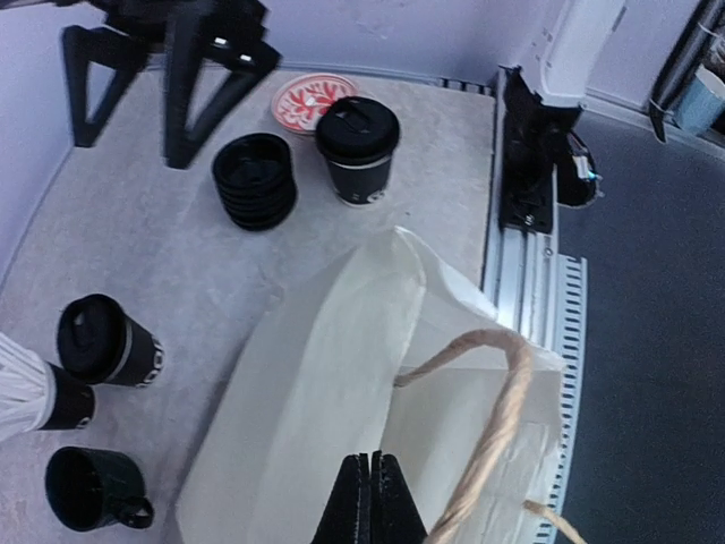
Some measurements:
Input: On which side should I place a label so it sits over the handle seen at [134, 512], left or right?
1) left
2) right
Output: 1
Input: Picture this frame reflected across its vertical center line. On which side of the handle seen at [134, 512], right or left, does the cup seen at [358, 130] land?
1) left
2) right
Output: 1
